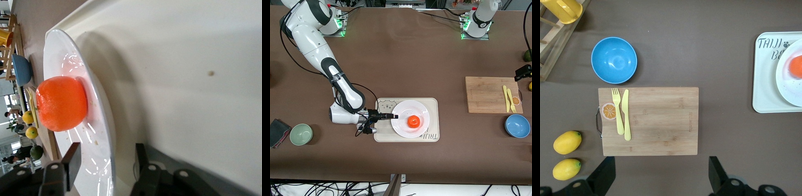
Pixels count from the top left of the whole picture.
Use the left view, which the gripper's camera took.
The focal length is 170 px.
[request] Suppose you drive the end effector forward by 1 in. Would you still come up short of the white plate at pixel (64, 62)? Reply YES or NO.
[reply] YES
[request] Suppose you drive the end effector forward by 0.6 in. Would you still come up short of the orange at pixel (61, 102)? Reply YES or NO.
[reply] YES
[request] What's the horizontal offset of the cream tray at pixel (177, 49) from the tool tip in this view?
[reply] Just about 4.3 cm right.
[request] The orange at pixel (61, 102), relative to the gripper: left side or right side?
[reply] The orange at pixel (61, 102)? left.
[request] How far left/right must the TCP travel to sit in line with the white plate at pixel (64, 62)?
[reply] It's 6.2 cm left.
